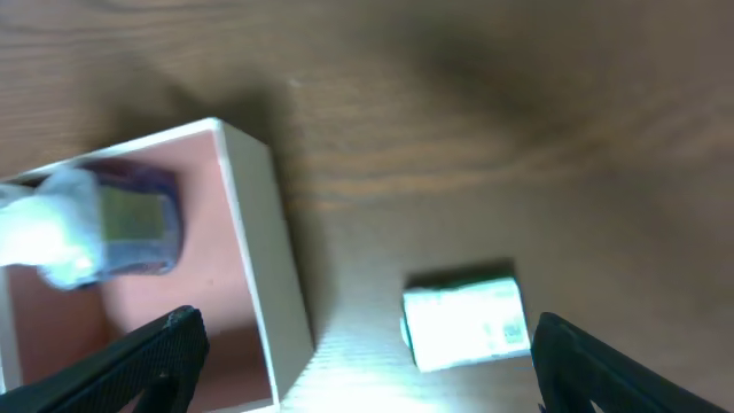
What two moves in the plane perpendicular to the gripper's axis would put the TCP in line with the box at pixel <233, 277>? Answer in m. Left by 0.117 m; down by 0.124 m
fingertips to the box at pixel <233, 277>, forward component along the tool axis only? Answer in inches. 7.9 in
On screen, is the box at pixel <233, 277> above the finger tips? Yes
